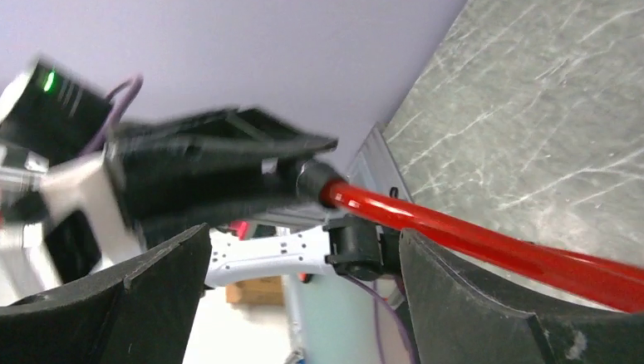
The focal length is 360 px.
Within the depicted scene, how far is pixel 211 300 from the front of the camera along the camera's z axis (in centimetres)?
278.2

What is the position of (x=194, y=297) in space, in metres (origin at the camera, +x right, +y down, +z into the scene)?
(-0.045, 0.041, 0.127)

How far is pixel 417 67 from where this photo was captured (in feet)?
2.20

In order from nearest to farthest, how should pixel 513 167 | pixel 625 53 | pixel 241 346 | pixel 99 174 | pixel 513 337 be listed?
pixel 513 337 → pixel 99 174 → pixel 625 53 → pixel 513 167 → pixel 241 346

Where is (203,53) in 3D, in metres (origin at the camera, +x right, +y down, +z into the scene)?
(-0.201, -0.217, 0.607)

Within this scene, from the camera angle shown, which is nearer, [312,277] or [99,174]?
[99,174]

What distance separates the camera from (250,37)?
0.60 m

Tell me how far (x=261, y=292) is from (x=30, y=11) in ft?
8.41

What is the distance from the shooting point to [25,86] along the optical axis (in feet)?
0.74

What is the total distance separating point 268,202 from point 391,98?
0.55 metres

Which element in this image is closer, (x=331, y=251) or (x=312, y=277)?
(x=331, y=251)

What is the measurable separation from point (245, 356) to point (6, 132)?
8.871 ft

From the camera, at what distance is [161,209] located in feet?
0.71

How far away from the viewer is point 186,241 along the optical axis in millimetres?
121

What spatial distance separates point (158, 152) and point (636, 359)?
211mm

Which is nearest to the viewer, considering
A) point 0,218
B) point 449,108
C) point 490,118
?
point 0,218

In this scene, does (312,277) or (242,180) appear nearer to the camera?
(242,180)

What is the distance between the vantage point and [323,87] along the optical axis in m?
0.68

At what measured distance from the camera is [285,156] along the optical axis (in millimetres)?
211

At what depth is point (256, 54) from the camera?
0.62 meters

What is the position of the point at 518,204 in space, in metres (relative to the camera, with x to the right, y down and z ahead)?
(0.233, 0.026, 0.426)

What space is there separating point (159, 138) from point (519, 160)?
405 millimetres

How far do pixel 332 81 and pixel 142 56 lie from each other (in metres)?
0.33
